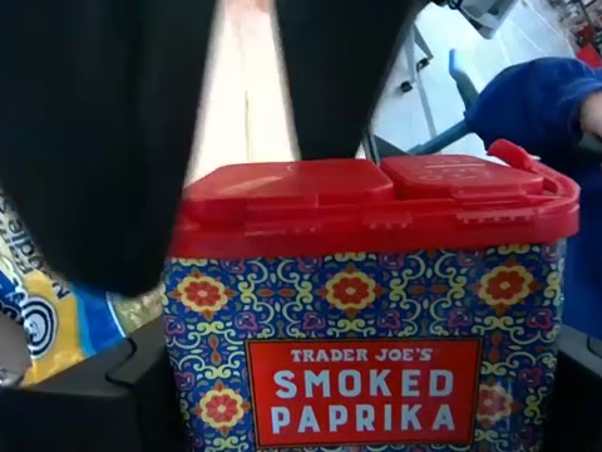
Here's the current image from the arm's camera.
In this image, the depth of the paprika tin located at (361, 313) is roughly 59 millimeters.
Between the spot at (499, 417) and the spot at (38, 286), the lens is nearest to the spot at (499, 417).
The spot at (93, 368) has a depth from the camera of 63 millimeters.
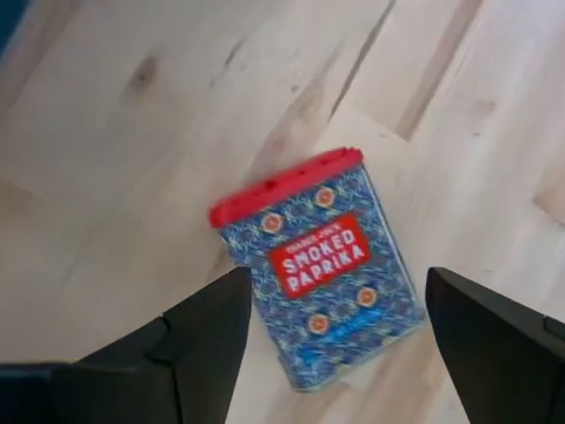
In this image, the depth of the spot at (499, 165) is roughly 214 millimeters.
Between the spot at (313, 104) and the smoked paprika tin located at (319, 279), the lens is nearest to the smoked paprika tin located at (319, 279).
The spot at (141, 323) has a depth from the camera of 178 millimeters.
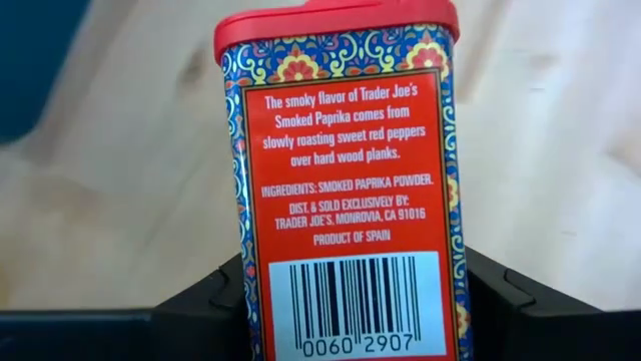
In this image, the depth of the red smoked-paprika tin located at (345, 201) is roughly 60 millimeters.
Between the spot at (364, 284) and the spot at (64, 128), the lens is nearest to the spot at (364, 284).
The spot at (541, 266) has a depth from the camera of 170 millimeters.
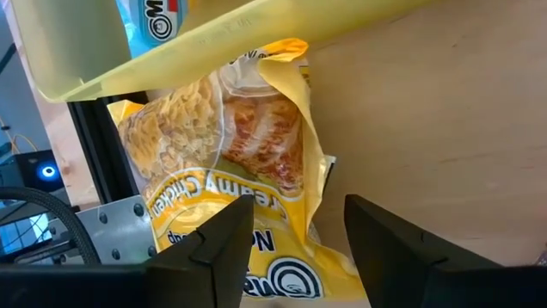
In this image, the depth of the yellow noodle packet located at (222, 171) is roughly 106 millimeters.
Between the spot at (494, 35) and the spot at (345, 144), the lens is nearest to the spot at (494, 35).
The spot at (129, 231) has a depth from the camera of 194 millimeters.
